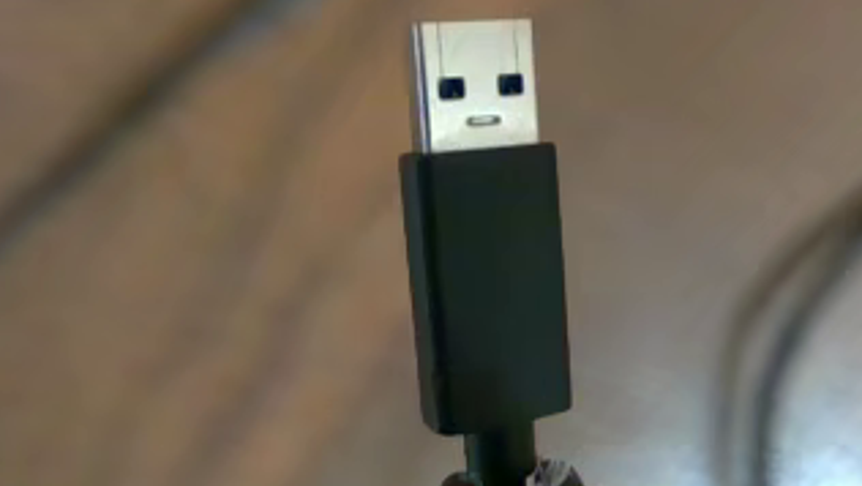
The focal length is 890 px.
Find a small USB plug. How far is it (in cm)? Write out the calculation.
Location: (476, 99)
Endpoints: (469, 22), (477, 147)
Span in the image = √((477 - 469)² + (147 - 22)²) = 125 px
Real span ≈ 1.3 cm
Depth = focal length × real span / span in the image = 890 × 1.3 / 125 = 9.3 cm
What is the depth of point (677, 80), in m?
0.192
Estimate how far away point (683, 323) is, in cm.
20.1
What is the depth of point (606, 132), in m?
0.195
